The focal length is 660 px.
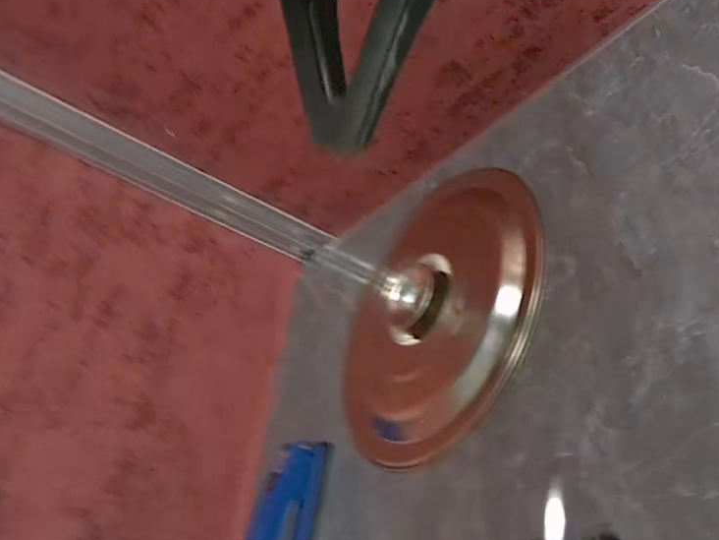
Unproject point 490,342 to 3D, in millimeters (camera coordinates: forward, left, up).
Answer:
(529, -105, -54)

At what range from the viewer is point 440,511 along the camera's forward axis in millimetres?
522

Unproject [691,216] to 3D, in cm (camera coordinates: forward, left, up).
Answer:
(41.0, -22.3, 3.1)

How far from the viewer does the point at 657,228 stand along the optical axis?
0.433m

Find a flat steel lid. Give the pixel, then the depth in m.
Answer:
[445,325], 0.578 m

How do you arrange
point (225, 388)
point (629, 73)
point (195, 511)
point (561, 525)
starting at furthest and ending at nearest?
point (225, 388)
point (195, 511)
point (629, 73)
point (561, 525)

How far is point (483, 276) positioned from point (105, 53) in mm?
455

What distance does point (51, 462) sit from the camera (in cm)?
72.8

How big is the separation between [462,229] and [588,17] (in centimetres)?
24.5

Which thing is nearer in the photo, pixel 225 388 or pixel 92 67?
pixel 92 67

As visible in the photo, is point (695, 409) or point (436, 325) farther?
point (436, 325)

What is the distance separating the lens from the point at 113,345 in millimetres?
796

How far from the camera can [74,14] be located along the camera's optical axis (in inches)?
28.79

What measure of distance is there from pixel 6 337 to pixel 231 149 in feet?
0.893

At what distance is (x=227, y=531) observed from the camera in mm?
787

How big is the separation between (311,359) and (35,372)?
0.239 metres

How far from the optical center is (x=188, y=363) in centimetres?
83.2

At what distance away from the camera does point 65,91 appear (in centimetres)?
81.9
